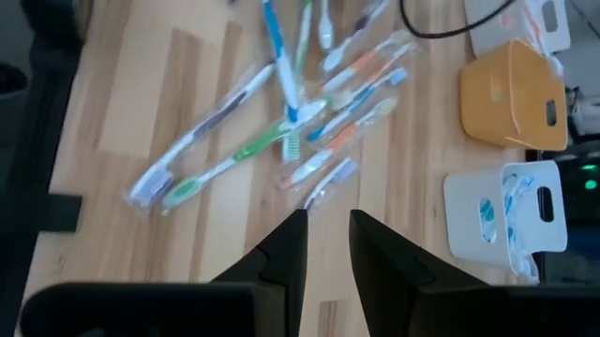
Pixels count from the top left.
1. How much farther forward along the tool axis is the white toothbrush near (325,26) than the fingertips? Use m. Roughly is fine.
About 0.26 metres, forward only.
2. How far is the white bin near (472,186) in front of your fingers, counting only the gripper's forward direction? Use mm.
274 millimetres forward.
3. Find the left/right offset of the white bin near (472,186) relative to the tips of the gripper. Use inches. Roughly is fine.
About 9 inches to the right.
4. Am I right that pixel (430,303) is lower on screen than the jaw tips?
Yes.
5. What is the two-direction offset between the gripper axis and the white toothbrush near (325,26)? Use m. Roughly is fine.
Go 0.02 metres to the right and 0.08 metres up.
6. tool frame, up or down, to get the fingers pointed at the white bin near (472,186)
In gripper coordinates, the vertical direction toward the white bin near (472,186) is down.
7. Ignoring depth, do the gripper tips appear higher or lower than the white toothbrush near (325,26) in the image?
The gripper tips are lower in the image.
